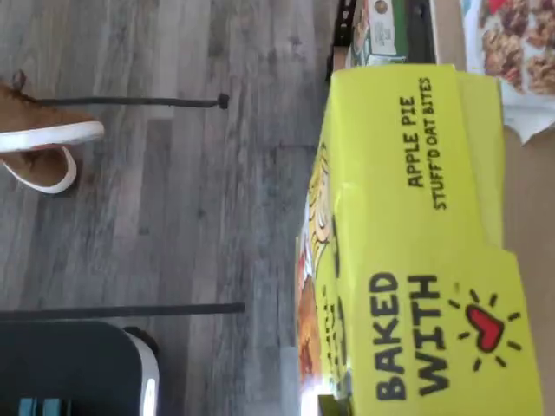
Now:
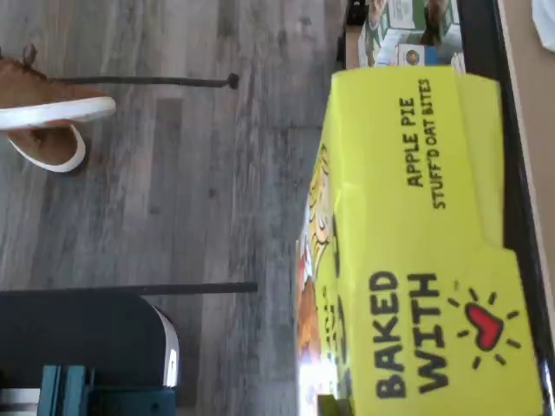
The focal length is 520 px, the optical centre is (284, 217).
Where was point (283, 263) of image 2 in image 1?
[270, 284]
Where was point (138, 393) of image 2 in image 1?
out of view
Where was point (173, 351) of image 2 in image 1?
[150, 379]
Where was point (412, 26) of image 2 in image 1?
[393, 52]
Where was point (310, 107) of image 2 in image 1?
[298, 126]
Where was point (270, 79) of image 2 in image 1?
[260, 99]
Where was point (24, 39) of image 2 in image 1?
[18, 62]
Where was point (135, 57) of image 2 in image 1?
[127, 78]
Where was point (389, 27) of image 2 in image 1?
[371, 53]
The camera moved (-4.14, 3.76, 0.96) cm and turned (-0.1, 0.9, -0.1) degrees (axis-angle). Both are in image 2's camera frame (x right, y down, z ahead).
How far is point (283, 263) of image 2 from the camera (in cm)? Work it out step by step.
Same point in image 1: (270, 284)
Lens distortion: small
With the camera's turn undone = (270, 284) rotated by (0.1, -0.9, 0.1) degrees = (262, 283)
Shift in x = 262 - 283 = -21 px
Pixels from centre = 262 - 284 = -22 px
Depth = (focal length * move right - pixels from centre * move ahead) / shift = (520 * (-4.14) - (-22) * 0.96) / (-21) = (-2152.8 - (-21.12)) / (-21) = -2131.68 / (-21) = 101.5 cm
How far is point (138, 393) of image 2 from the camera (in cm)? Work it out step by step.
Same point in image 1: out of view, so can't triangulate
Depth ~ 57.3 cm
